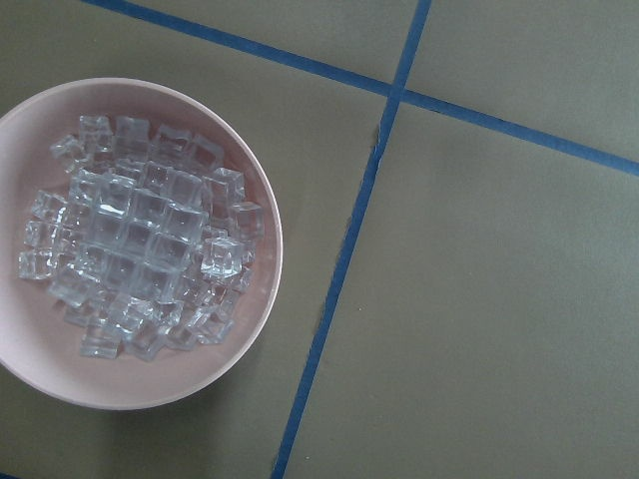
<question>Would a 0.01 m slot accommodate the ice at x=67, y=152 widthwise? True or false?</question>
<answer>False.</answer>
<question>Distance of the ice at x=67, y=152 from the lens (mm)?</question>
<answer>319 mm.</answer>
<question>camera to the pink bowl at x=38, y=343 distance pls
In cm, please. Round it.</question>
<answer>32 cm.</answer>
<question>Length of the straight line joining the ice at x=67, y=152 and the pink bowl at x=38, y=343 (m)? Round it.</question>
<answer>0.13 m.</answer>
